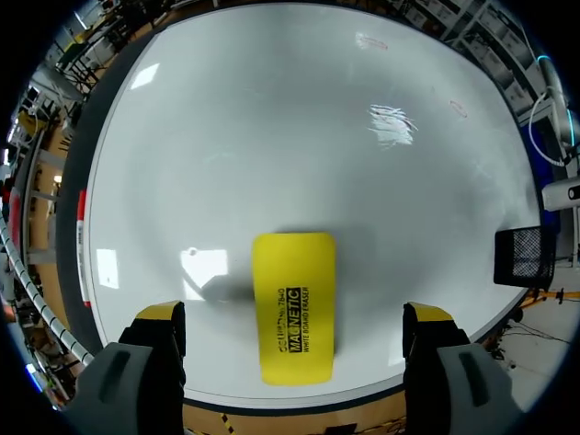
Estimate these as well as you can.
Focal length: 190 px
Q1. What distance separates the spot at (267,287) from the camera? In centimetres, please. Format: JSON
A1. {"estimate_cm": 11}

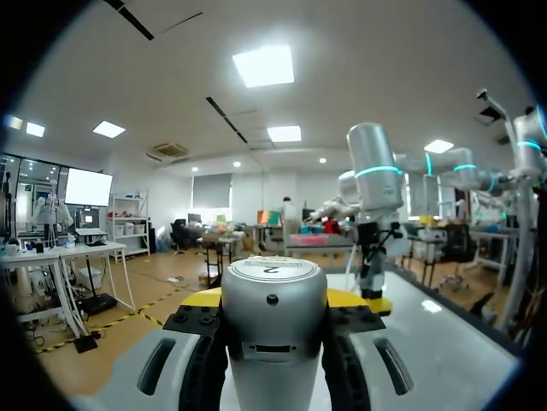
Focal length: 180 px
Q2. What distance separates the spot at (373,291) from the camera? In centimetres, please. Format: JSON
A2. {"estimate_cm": 28}

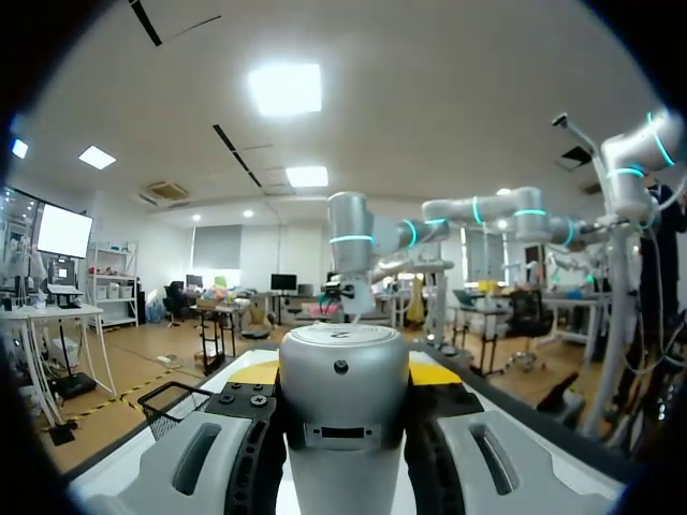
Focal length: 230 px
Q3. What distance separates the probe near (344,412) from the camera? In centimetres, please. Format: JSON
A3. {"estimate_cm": 7}

